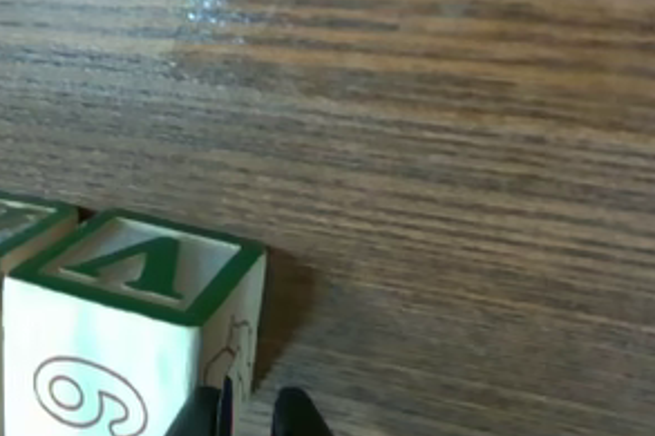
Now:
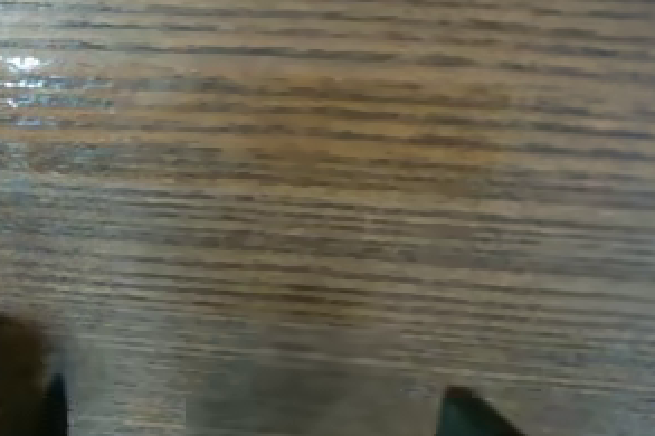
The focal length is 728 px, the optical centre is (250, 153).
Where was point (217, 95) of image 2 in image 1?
[521, 23]
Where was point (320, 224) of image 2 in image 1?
[624, 175]
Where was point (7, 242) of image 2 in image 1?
[268, 168]
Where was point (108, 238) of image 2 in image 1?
[376, 172]
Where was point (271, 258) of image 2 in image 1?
[559, 207]
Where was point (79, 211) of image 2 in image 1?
[348, 141]
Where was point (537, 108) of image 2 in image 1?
out of view
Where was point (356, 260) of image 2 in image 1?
out of view
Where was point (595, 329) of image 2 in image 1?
out of view
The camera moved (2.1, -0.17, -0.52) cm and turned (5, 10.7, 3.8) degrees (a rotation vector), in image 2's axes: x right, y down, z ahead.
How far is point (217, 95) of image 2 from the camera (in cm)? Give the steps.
Match in image 1: (521, 23)
Lens distortion: small
Without the rotation = (521, 23) rotated by (-5, -10.7, -3.8) degrees = (366, 80)
Shift in x = 366 - 217 = 149 px
Pixels from centre = 366 - 250 = 116 px
Depth = (focal length · move right - pixels from centre · move ahead) / shift = (728 · 2.1 - 116 · (-0.52)) / 149 = (1528.8 - (-60.32)) / 149 = 1589.12 / 149 = 10.7 cm
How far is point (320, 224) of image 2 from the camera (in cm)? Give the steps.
Match in image 1: (624, 175)
Lens distortion: small
Without the rotation = (624, 175) rotated by (-5, -10.7, -3.8) degrees = (469, 216)
Shift in x = 469 - 320 = 149 px
Pixels from centre = 469 - 250 = 219 px
Depth = (focal length · move right - pixels from centre · move ahead) / shift = (728 · 2.1 - 219 · (-0.52)) / 149 = (1528.8 - (-113.88)) / 149 = 1642.68 / 149 = 11.0 cm
